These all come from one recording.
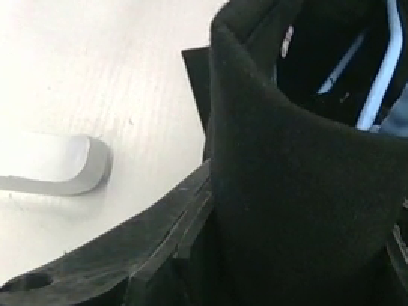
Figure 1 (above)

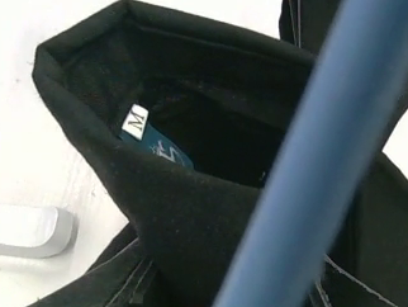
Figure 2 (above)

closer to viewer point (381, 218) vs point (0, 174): Point (381, 218).
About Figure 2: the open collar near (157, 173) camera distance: 0.10 meters.
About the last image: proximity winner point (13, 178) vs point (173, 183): Point (173, 183).
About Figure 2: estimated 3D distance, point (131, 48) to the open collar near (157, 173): 0.06 meters.
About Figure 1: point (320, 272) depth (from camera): 0.11 meters.
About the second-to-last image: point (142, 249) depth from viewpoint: 0.09 meters.
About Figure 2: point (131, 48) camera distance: 0.14 meters.
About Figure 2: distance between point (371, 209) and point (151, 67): 0.13 meters.
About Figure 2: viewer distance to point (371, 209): 0.22 meters.
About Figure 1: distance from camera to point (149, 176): 0.38 meters.
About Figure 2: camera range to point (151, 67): 0.15 meters.
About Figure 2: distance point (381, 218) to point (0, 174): 0.27 meters.
